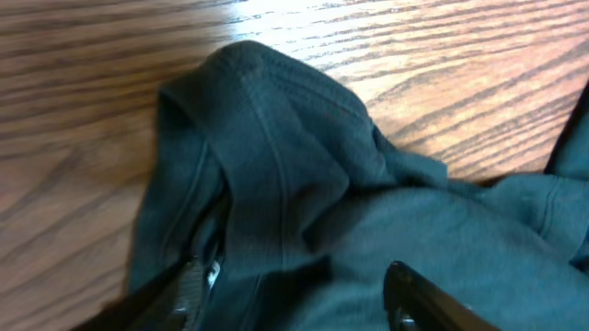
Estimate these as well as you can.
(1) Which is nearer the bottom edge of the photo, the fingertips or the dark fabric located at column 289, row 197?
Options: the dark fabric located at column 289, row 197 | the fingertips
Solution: the fingertips
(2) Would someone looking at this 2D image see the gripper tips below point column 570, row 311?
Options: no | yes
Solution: no
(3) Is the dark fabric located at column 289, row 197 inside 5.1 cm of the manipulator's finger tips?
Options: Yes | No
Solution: Yes
